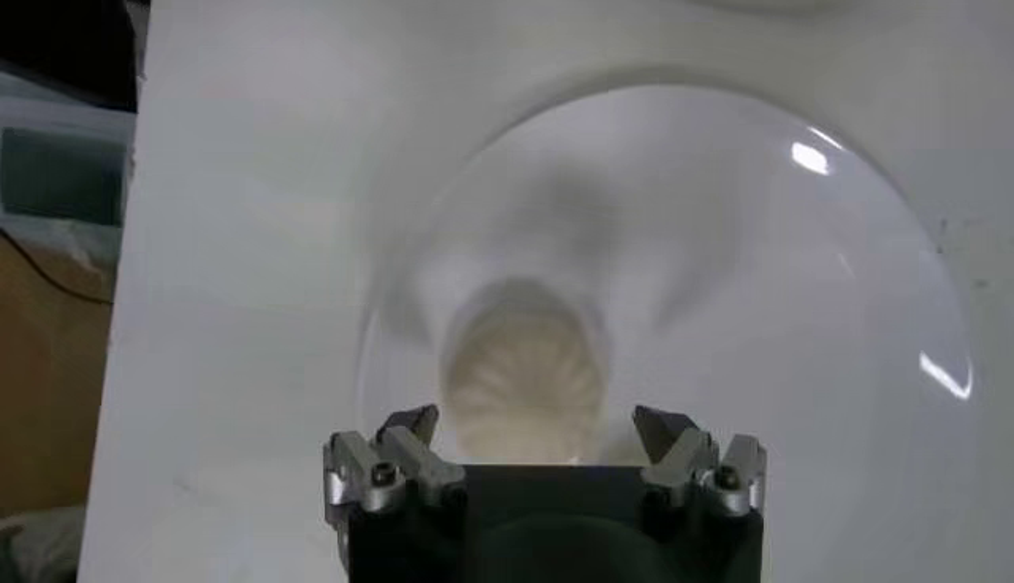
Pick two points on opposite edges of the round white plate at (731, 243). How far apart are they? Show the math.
Actual size: about 32.1 cm
Opposite edges: (427, 215), (973, 416)
Size in the image = sqrt((973 - 427)^2 + (416 - 215)^2) = 582 px
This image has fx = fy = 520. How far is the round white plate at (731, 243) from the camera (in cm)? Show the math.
Depth = focal length * actual size / size in the image = 520 * 32.1 / 582 = 28.7 cm
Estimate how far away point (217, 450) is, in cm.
26.8
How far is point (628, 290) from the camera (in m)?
0.278
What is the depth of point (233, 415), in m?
0.269
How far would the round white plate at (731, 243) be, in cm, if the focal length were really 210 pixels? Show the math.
Depth = focal length * actual size / size in the image = 210 * 32.1 / 582 = 11.6 cm
